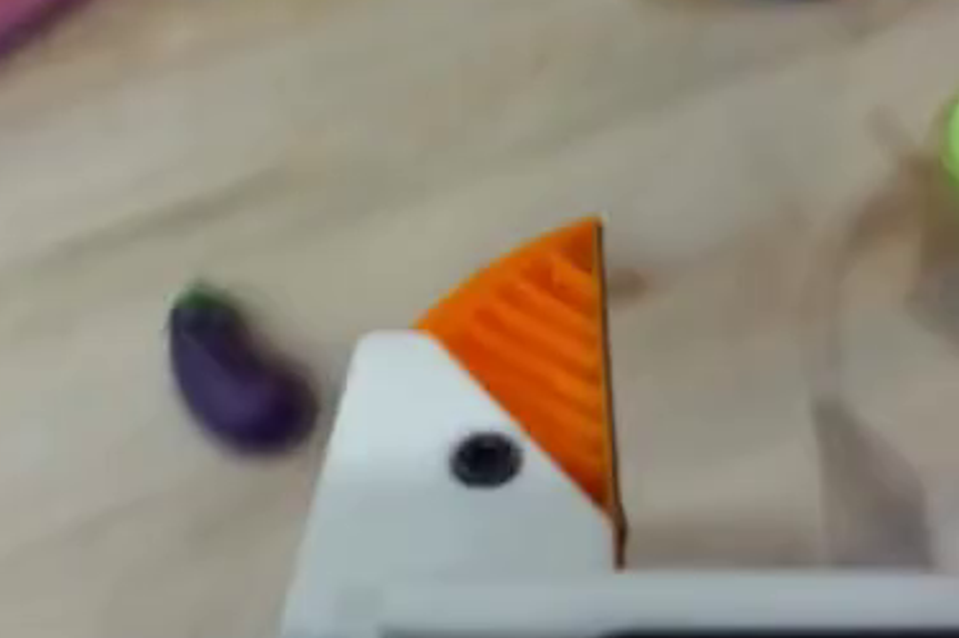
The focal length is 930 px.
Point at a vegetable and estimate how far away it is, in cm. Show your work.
Pixel: (238, 373)
Opposite edges: (169, 315), (297, 443)
Span in pixels = √((297 - 169)² + (443 - 315)²) = 181 px
Real span ≈ 8.4 cm
Depth = focal length · real span / span in pixels = 930 · 8.4 / 181 = 43.2 cm
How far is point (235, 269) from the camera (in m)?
0.46
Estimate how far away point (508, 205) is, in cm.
47.9
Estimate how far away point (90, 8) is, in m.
0.53
